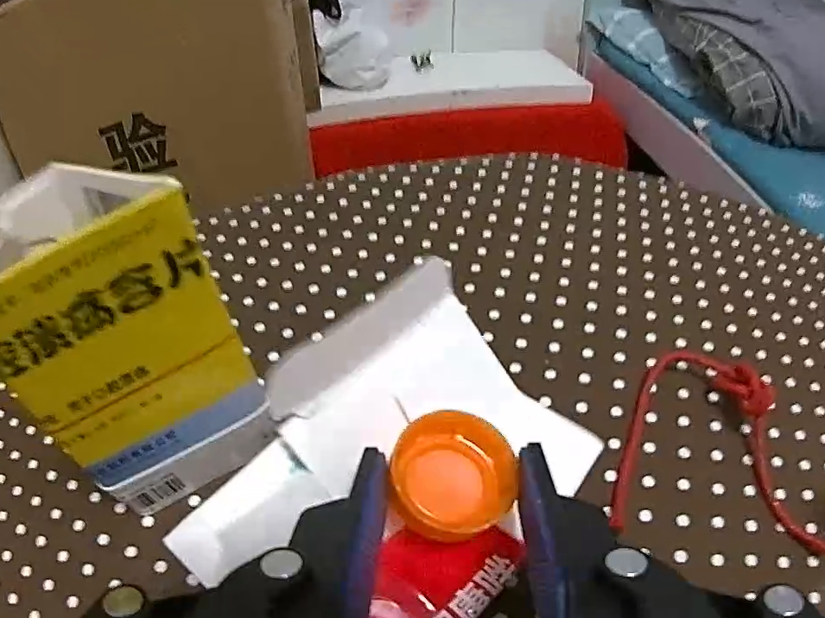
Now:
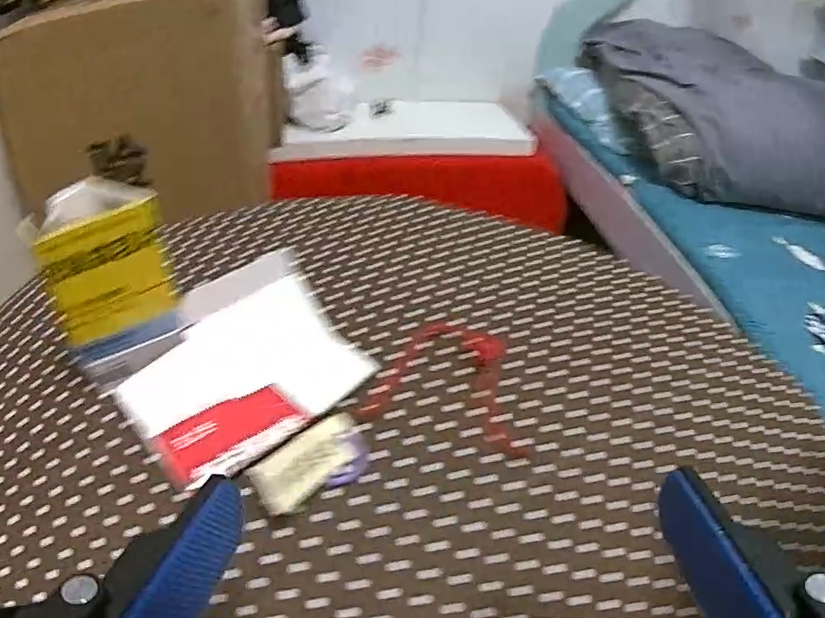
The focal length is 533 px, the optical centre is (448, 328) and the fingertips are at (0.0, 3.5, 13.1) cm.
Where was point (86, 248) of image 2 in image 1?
[73, 298]
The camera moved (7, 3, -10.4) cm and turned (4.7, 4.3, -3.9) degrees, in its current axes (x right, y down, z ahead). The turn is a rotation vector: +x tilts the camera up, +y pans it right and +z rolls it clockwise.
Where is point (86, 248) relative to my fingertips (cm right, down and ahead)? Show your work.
Match in image 1: (73, 298)
Lens distortion: too large to triangulate
Depth ≈ 18.2 cm
Right of the camera ≈ -15.0 cm
Down from the camera ≈ -3.4 cm
From the fingertips = (right, down, depth) − fingertips = (-15.0, -3.4, 18.2) − (0.0, 3.5, 13.1) = (-15.0, -6.9, 5.1) cm
Between the fingers? no
